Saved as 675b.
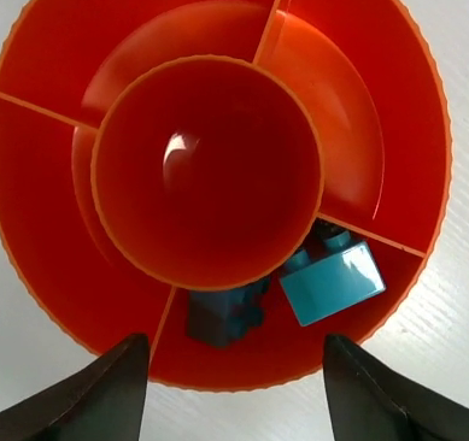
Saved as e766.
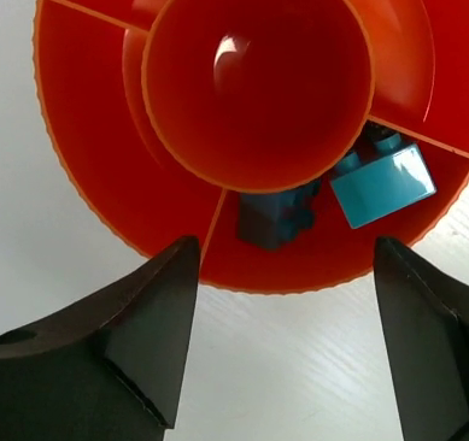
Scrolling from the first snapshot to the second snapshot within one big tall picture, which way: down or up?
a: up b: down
b: down
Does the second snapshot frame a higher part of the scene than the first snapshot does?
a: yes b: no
b: no
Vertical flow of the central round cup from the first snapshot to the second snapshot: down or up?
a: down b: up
b: up
